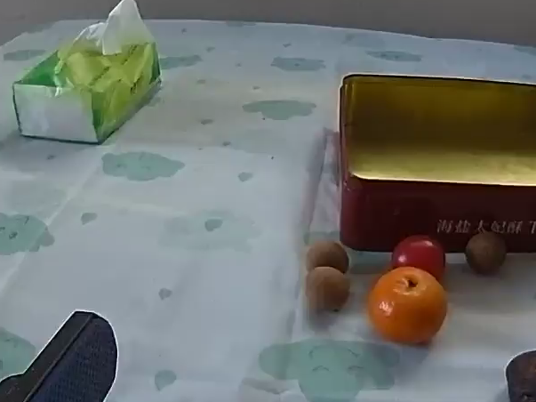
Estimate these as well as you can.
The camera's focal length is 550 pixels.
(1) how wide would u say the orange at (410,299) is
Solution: The orange at (410,299): about 1.6 in.
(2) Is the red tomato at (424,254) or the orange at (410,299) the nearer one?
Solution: The orange is in front.
